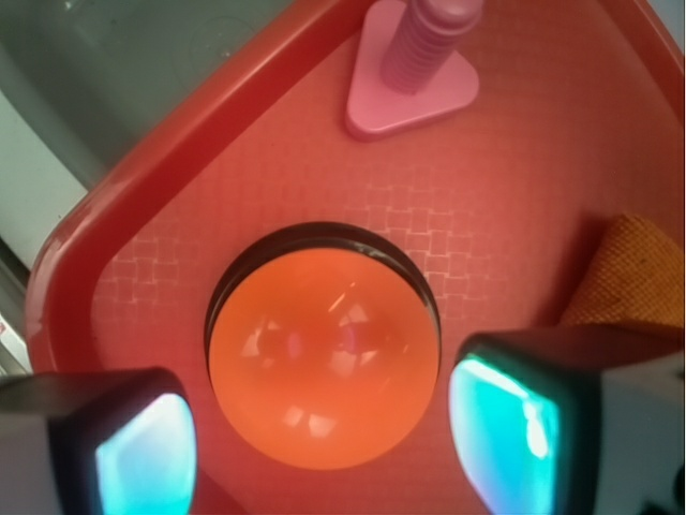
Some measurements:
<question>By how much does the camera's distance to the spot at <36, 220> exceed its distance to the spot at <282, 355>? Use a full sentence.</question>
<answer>The distance from the camera to the spot at <36, 220> exceeds that to the spot at <282, 355> by 3.1 cm.</answer>
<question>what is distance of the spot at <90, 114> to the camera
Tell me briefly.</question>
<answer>The spot at <90, 114> sits 13.4 cm from the camera.</answer>
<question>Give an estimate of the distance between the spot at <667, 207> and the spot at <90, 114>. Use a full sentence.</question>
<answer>The distance of the spot at <667, 207> from the spot at <90, 114> is about 24.7 cm.</answer>
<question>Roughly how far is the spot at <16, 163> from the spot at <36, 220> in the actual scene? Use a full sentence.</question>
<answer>In the real scene, the spot at <16, 163> and the spot at <36, 220> are separated by 2.5 cm, point to point.</answer>
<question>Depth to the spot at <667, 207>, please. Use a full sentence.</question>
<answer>The spot at <667, 207> lies at roughly 14.1 cm from the camera.</answer>
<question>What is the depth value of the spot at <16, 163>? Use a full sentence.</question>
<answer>The picture puts the spot at <16, 163> at a depth of 13.0 cm.</answer>
